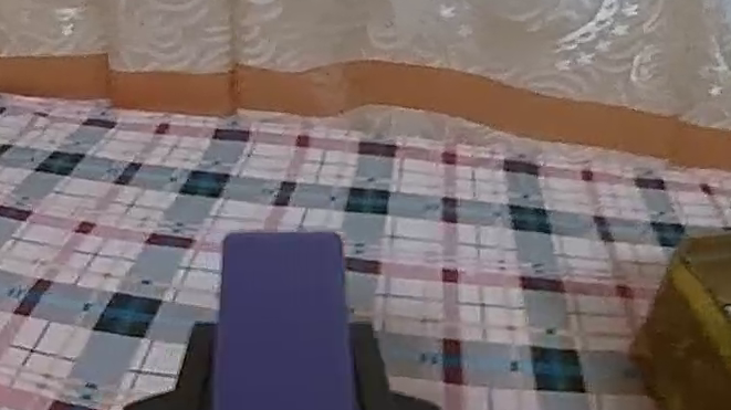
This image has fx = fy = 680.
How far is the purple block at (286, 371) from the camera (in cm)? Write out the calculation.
Real size ≈ 2.0 cm
Edge pixels: (212, 371), (352, 371)
Size in pixels = 352 - 212 = 140 px
Depth = focal length × real size / size in pixels = 680 × 2.0 / 140 = 9.7 cm
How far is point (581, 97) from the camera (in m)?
0.383
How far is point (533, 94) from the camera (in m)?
0.392
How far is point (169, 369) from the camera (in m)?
0.233
